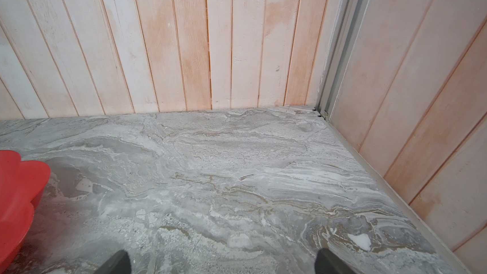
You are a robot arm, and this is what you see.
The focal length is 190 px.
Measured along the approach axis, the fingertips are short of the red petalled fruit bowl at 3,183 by 0.146 meters.
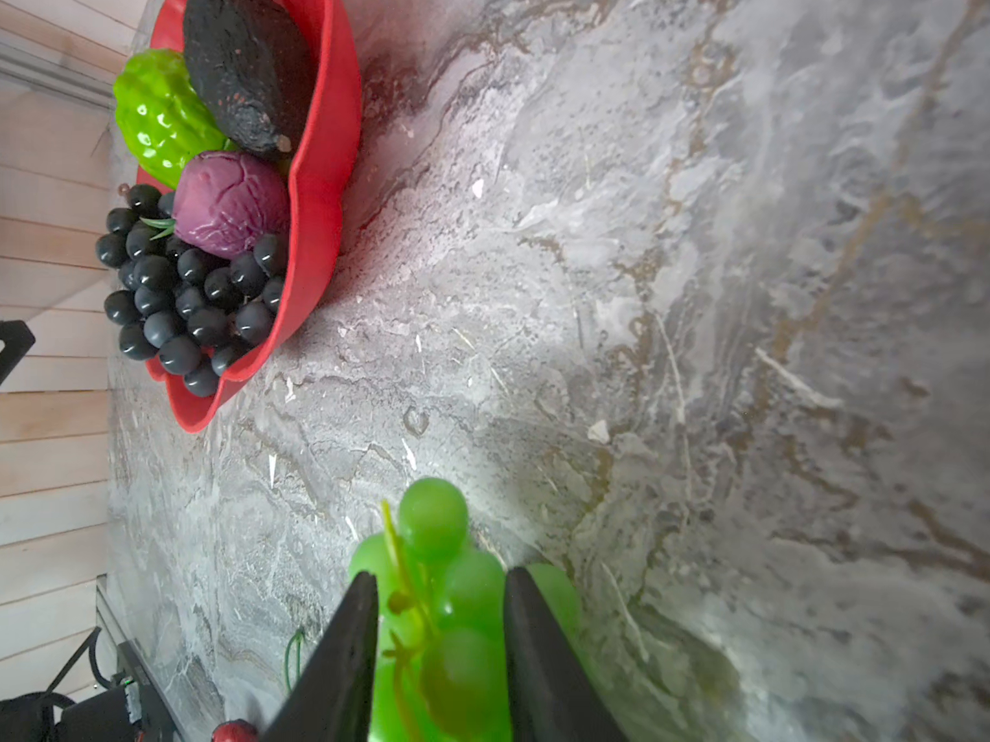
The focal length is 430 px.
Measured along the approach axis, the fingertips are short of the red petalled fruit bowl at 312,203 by 0.097 meters.
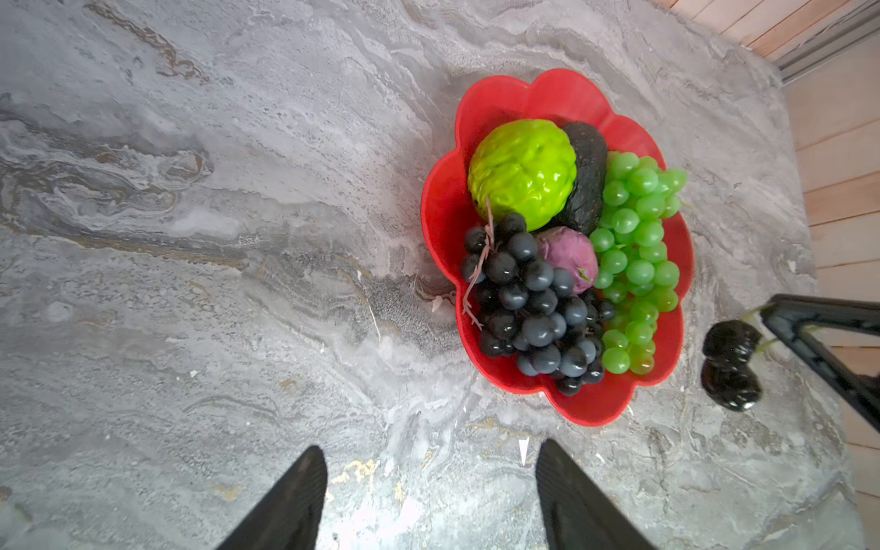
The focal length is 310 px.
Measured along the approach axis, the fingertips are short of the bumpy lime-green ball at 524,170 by 0.147 meters.
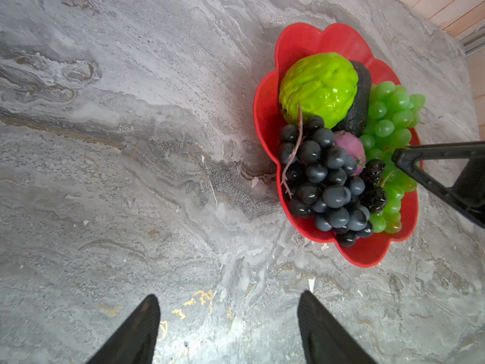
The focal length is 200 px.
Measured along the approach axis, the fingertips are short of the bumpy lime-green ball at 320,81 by 0.148 meters.
